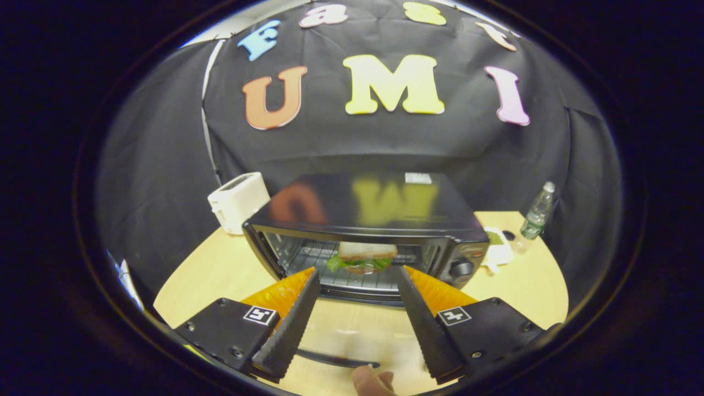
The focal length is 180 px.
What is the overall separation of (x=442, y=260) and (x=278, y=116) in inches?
27.84

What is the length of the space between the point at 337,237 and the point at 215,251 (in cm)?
49.6

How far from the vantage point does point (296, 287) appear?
4.28 inches

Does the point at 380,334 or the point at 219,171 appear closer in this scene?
the point at 380,334

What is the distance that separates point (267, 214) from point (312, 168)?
0.422m

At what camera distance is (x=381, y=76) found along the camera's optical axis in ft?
1.528

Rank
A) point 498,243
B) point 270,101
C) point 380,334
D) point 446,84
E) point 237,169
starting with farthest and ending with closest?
point 237,169 > point 270,101 > point 446,84 > point 498,243 > point 380,334

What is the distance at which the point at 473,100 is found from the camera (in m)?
0.422

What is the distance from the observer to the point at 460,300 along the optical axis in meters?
0.079

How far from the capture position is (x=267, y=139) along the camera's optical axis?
58.5cm

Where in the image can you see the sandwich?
[361, 256]

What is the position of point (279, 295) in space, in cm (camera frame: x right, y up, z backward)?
(-4.9, -7.0, -9.5)

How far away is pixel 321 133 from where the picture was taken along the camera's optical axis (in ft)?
1.918

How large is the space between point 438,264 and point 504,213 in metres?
0.544

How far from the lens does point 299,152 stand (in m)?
0.611

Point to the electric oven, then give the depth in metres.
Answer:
(367,220), 0.219 metres

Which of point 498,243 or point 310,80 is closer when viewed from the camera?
point 498,243

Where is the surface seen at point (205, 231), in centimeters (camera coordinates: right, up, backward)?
(-78.1, -17.6, -67.2)

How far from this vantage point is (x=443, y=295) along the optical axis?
0.090 m
